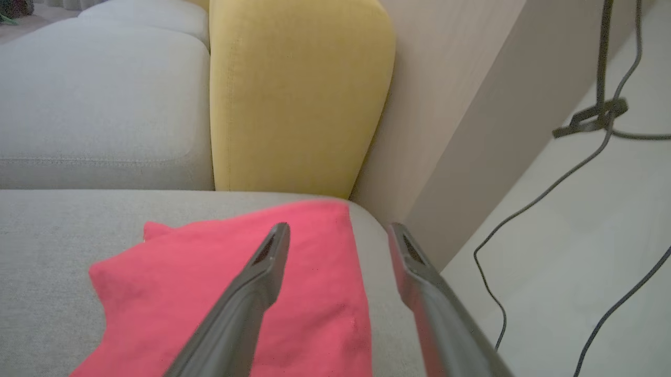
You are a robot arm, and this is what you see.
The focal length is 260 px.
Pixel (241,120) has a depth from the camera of 42 centimetres.
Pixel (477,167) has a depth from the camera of 47 centimetres.
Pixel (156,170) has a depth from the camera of 48 centimetres.
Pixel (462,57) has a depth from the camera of 34 centimetres.
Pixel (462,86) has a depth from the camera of 35 centimetres.
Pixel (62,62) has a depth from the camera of 63 centimetres.
